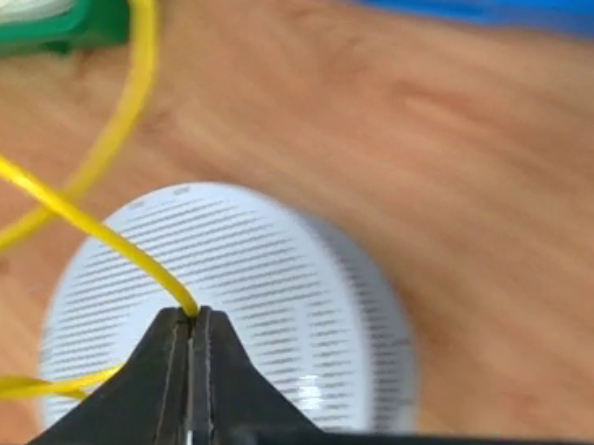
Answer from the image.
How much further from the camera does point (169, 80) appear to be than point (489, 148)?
3.7 in
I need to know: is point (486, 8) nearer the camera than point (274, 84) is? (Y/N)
Y
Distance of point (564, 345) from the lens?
13.3 in
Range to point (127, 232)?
14.7 in
